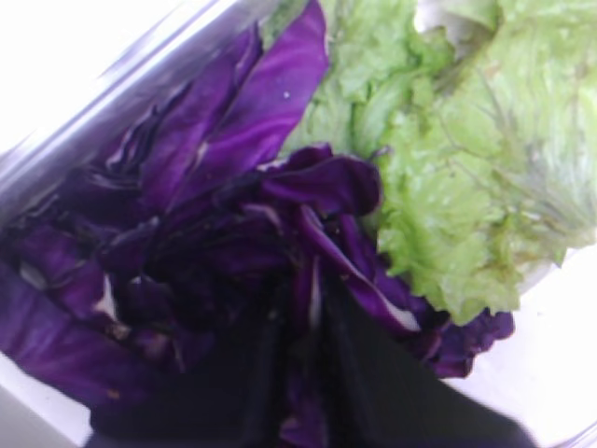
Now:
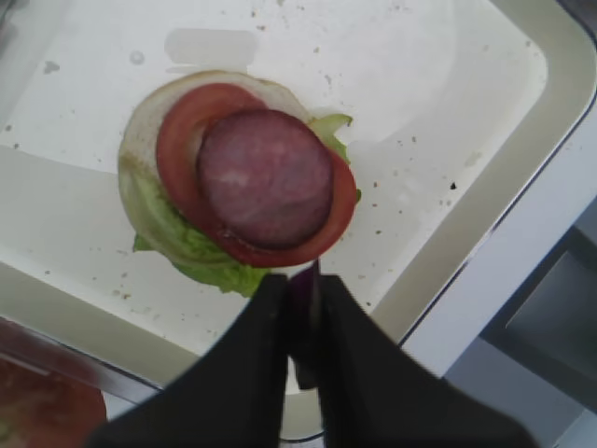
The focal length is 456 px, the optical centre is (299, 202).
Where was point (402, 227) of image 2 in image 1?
out of view
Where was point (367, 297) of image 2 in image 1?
out of view
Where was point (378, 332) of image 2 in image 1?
on the gripper
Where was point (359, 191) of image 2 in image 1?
out of view
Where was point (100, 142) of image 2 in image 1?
out of view
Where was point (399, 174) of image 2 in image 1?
out of view
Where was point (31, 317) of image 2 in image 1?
out of view
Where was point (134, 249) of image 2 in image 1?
out of view
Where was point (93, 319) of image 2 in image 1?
out of view
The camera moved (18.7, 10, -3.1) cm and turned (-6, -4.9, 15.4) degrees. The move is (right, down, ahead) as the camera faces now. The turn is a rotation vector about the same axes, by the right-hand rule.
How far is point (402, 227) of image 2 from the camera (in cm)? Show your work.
In image 1: out of view, so can't triangulate
Estimated depth ≈ 24.5 cm
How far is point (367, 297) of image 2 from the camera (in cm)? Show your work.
In image 1: out of view, so can't triangulate
Estimated depth ≈ 25.5 cm
